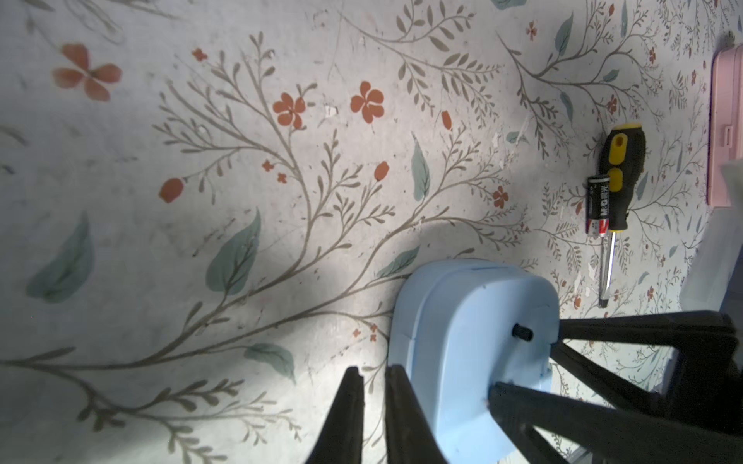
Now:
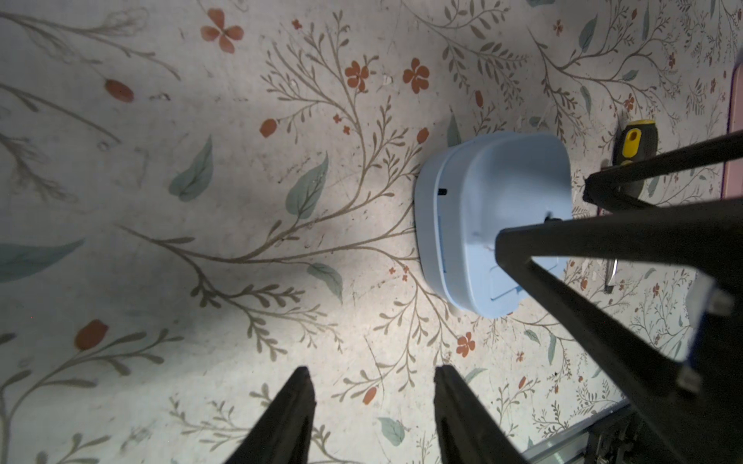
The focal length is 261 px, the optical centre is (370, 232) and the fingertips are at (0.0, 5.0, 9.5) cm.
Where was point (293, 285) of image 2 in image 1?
[227, 376]
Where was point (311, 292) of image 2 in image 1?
[253, 379]
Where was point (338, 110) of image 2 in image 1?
[268, 154]
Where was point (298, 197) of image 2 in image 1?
[224, 269]
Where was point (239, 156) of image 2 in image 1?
[132, 232]
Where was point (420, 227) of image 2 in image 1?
[387, 277]
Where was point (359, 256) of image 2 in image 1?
[312, 324]
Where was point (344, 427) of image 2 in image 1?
out of view
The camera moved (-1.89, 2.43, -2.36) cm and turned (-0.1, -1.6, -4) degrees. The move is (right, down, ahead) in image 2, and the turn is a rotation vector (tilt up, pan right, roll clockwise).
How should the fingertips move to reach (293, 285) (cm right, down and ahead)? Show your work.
In image 1: (227, 376)
Lens distortion: small
With the camera's turn undone = (227, 376) rotated by (0.1, 1.6, 4) degrees = (227, 363)
Parallax in y = 363 − 285 = 78 px
Pixels from centre = 363 − 232 = 131 px
Depth = (focal length × move down − pixels from centre × move ahead) / parallax = (261 × 2.43 − 131 × (-2.36)) / 78 = (634.23 − (-309.16)) / 78 = 943.39 / 78 = 12.1 cm
Right of the camera ≈ -3.6 cm
Down from the camera ≈ 2.3 cm
From the fingertips = (right, down, depth) − fingertips = (-3.6, 2.3, 12.1) − (0.0, 5.0, 9.5) = (-3.6, -2.7, 2.6) cm
Would closing now pinch that exact spot? no
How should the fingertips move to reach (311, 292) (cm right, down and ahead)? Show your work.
In image 1: (253, 379)
Lens distortion: small
With the camera's turn undone = (253, 379) rotated by (0.1, 1.6, 4) degrees = (252, 368)
Parallax in y = 368 − 292 = 76 px
Pixels from centre = 368 − 232 = 136 px
Depth = (focal length × move down − pixels from centre × move ahead) / parallax = (261 × 2.43 − 136 × (-2.36)) / 76 = (634.23 − (-320.96)) / 76 = 955.19 / 76 = 12.6 cm
Right of the camera ≈ -2.8 cm
Down from the camera ≈ 2.7 cm
From the fingertips = (right, down, depth) − fingertips = (-2.8, 2.7, 12.6) − (0.0, 5.0, 9.5) = (-2.8, -2.3, 3.1) cm
Would closing now pinch that exact spot? no
